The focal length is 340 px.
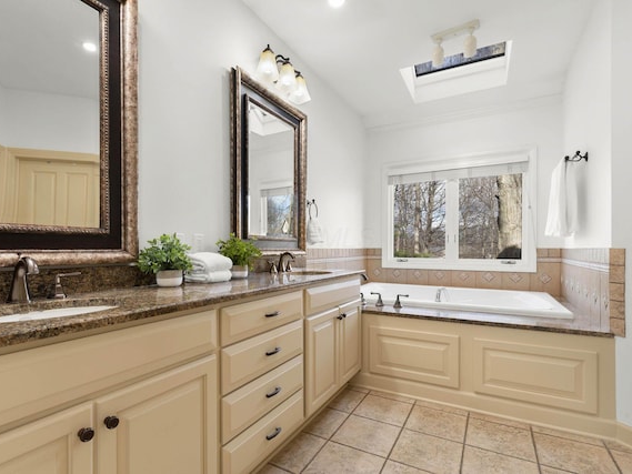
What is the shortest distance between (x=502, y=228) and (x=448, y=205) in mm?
576

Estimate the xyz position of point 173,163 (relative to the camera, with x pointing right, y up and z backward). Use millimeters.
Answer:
(-718, 369, -1676)

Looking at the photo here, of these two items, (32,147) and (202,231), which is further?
(202,231)

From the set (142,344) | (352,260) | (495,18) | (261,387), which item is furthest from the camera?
(352,260)

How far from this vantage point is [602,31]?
2084mm

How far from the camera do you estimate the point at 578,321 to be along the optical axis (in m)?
2.20

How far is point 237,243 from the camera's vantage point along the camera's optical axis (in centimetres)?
187

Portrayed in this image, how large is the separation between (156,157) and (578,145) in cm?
297

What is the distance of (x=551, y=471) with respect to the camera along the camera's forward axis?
1651 millimetres

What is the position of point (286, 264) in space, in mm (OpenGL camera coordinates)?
(-216, -197, -2394)

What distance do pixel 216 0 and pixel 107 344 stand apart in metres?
1.98

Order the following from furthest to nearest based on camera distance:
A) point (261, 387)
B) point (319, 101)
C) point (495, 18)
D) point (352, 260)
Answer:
1. point (352, 260)
2. point (319, 101)
3. point (495, 18)
4. point (261, 387)

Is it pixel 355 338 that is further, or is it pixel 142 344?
pixel 355 338

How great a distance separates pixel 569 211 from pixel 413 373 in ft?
5.31

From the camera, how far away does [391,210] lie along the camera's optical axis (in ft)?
13.3

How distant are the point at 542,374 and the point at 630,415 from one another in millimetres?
407

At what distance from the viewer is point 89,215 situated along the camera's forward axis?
1.31 m

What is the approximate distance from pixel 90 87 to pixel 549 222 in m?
3.09

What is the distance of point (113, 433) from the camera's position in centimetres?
88

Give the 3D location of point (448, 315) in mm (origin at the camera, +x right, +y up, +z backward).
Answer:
(896, -537, -2342)

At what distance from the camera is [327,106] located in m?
3.21

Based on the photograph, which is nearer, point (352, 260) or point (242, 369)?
point (242, 369)

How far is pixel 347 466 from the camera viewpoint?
1637mm
